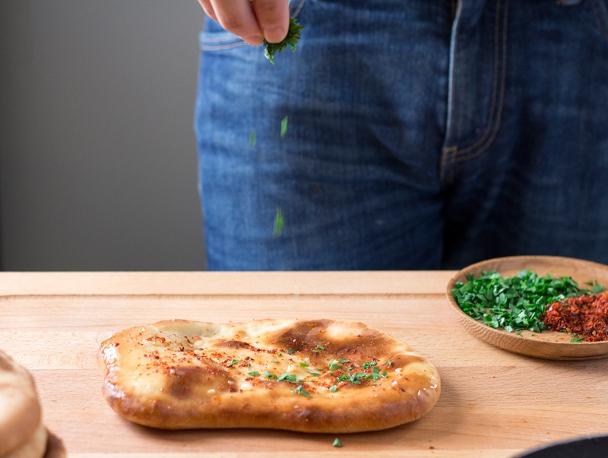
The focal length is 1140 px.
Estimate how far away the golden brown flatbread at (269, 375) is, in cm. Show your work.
Edge pixels: (104, 375), (439, 375)
True size ≈ 22.2 cm
Size in the image = 439 − 104 = 335 px
Depth = focal length × true size / size in the image = 1140 × 22.2 / 335 = 75.5 cm
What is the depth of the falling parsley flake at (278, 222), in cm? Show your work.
Edge pixels: (279, 206), (275, 237)
True size ≈ 2.8 cm
Size in the image = √((279 − 275)² + (237 − 206)²) = 31 px
Depth = focal length × true size / size in the image = 1140 × 2.8 / 31 = 103.0 cm
